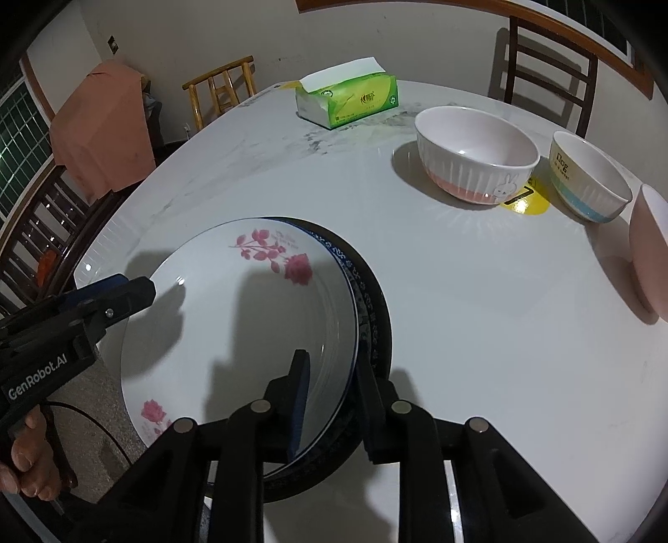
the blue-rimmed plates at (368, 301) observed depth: 14.2 cm
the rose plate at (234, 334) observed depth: 16.7 cm
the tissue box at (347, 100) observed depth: 27.4 cm
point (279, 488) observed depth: 9.7 cm
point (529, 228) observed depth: 17.6 cm
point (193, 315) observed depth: 17.8 cm
